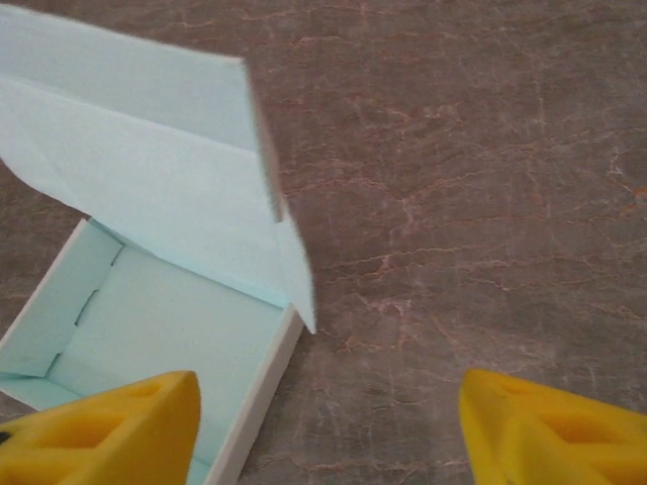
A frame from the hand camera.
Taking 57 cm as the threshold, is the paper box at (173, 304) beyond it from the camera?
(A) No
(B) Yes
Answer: A
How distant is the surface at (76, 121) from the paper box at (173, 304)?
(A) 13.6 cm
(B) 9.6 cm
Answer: A
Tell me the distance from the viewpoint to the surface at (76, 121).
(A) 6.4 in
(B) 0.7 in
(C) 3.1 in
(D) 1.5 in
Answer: A
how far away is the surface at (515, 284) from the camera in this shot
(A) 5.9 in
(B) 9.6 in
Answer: B
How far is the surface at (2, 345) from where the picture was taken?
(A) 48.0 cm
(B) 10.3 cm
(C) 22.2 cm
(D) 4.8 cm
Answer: C
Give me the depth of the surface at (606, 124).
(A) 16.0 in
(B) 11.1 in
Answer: B
